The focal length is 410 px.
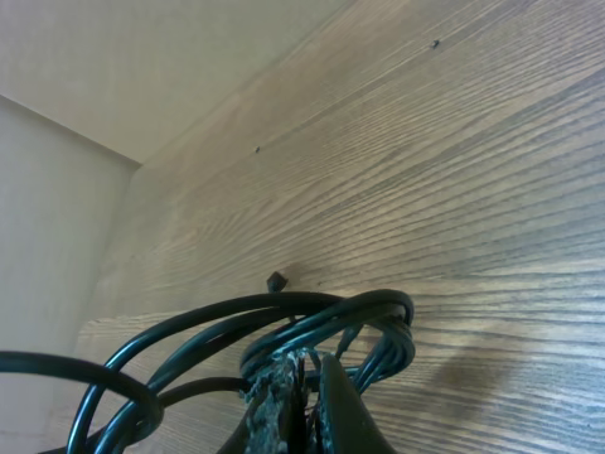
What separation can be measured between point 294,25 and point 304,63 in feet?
0.211

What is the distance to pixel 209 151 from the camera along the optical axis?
0.696 meters

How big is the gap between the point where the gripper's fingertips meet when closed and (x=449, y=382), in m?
0.183

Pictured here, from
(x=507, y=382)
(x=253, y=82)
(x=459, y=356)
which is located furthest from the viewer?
(x=253, y=82)

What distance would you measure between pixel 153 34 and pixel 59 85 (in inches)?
10.76

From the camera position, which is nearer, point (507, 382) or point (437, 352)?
point (507, 382)

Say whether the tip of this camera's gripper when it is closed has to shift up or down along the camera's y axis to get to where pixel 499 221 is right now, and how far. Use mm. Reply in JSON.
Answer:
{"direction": "up", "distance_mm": 38}

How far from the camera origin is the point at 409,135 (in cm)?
34.6

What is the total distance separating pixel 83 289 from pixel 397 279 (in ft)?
2.808

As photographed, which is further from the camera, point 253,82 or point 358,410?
point 253,82

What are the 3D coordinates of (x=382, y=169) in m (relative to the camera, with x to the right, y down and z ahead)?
(0.070, -0.050, 0.356)

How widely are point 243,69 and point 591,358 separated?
1.996 ft

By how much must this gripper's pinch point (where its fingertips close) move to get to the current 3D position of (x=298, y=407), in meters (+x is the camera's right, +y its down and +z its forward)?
(-0.004, -0.003, -0.025)

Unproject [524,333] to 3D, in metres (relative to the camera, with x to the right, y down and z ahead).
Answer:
(0.124, 0.059, 0.222)

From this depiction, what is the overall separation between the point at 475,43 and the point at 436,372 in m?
0.257

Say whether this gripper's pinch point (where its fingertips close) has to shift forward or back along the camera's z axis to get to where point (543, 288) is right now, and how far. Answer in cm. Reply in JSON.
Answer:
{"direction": "forward", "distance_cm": 12.8}

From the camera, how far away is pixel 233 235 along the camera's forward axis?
0.521 metres

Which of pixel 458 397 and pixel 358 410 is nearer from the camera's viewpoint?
pixel 358 410

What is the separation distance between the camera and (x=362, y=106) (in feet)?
1.353

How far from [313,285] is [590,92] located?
25.0 centimetres

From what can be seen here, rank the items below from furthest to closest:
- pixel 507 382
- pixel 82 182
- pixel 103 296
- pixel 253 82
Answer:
pixel 82 182 → pixel 103 296 → pixel 253 82 → pixel 507 382

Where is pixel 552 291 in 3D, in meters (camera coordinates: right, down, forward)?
(0.137, 0.035, 0.218)

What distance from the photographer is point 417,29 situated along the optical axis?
38.8 cm

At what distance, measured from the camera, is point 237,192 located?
0.560 m

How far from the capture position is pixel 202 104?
0.757 m

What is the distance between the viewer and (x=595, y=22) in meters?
0.253

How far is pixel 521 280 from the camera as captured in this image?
0.233m
